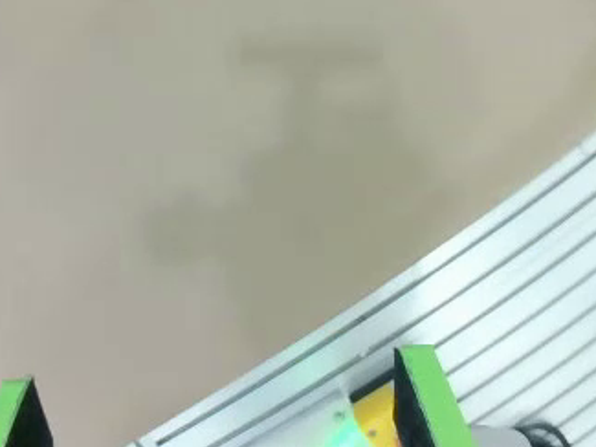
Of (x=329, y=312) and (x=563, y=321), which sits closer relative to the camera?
(x=329, y=312)

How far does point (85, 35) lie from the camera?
382 millimetres

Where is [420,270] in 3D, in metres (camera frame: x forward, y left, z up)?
(0.559, -0.105, -0.040)

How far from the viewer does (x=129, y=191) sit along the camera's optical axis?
0.404m

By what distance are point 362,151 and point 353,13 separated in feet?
0.272

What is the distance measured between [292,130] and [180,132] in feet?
0.223

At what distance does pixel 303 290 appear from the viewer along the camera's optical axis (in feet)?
1.376

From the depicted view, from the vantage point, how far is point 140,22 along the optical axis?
0.382m

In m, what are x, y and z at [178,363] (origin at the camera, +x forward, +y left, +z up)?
(0.429, 0.077, -0.093)

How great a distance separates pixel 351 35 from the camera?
38.6 centimetres

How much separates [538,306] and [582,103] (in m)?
0.232

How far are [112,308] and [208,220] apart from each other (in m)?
0.088

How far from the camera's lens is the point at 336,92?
0.394 metres

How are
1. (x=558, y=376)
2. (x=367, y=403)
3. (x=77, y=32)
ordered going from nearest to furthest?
(x=77, y=32), (x=367, y=403), (x=558, y=376)

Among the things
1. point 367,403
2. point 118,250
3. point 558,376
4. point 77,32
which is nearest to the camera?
point 77,32

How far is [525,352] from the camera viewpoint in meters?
0.580

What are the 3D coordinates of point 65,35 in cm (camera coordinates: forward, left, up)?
(38.2, 14.2, 11.6)

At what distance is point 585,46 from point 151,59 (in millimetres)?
274

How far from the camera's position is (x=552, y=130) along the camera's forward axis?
0.401 metres

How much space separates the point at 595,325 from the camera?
57.7 cm

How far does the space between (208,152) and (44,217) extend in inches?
4.53

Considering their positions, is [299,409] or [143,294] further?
[299,409]

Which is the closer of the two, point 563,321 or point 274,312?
point 274,312
